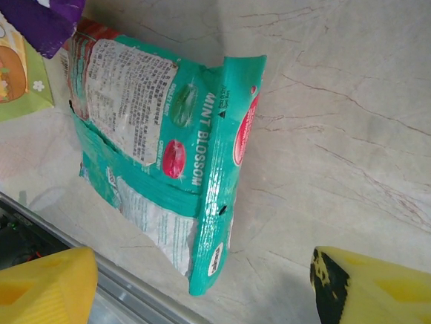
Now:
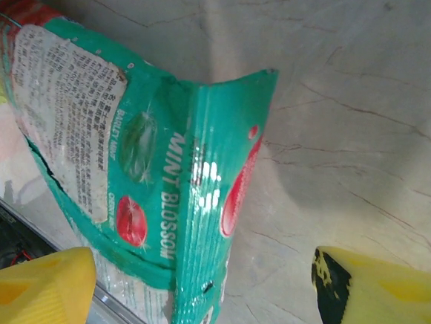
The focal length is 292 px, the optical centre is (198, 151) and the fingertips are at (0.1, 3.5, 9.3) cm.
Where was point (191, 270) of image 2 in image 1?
[212, 190]
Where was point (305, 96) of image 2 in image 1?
[284, 82]
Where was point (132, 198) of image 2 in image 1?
[177, 139]
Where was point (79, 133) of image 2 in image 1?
[142, 102]
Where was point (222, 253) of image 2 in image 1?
[233, 179]
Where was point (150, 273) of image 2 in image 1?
[182, 201]
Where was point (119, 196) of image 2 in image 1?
[167, 141]
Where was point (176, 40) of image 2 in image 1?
[201, 50]
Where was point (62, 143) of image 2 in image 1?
[126, 112]
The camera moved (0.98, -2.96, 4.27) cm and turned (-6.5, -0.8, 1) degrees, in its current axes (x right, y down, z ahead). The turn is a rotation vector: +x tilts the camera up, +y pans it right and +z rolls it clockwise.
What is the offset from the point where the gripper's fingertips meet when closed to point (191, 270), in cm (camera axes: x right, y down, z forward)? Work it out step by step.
Match in image 1: (212, 190)
Lens distortion: small
With the camera's turn undone = (212, 190) rotated by (6.5, 0.8, -1) degrees = (216, 156)
Disparity in y = 156 − 270 = -114 px
Pixels from centre = 156 − 151 = 5 px
Depth = (focal length × move down − pixels from centre × move ahead) ÷ disparity = (292 × (-2.96) − 5 × 4.27) ÷ (-114) = (-864.32 − 21.35) ÷ (-114) = -885.67 ÷ (-114) = 7.8 cm
Right of the camera = (x − centre x) × depth ÷ focal length = (191 − 198) × 7.8 ÷ 292 = -0.2 cm
Down from the camera = (y − centre y) × depth ÷ focal length = (270 − 151) × 7.8 ÷ 292 = 3.2 cm
Offset = (right, down, depth) − fingertips = (-0.2, 3.2, 7.8) − (0.1, 3.5, 9.3) = (-0.3, -0.3, -1.5) cm
Between the fingers? yes
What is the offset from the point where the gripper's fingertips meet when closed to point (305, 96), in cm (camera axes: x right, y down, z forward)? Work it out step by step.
Match in image 1: (284, 82)
Lens distortion: small
With the camera's turn undone = (284, 82) rotated by (6.5, 0.8, -1) degrees = (290, 44)
Disparity in y = 44 − 96 = -52 px
Pixels from centre = 44 − 151 = -107 px
Depth = (focal length × move down − pixels from centre × move ahead) ÷ disparity = (292 × (-2.96) − (-107) × 4.27) ÷ (-52) = (-864.32 − (-456.89)) ÷ (-52) = -407.43 ÷ (-52) = 7.8 cm
Right of the camera = (x − centre x) × depth ÷ focal length = (305 − 198) × 7.8 ÷ 292 = 2.9 cm
Down from the camera = (y − centre y) × depth ÷ focal length = (96 − 151) × 7.8 ÷ 292 = -1.5 cm
Offset = (right, down, depth) − fingertips = (2.9, -1.5, 7.8) − (0.1, 3.5, 9.3) = (2.8, -5.0, -1.5) cm
Between the fingers? no
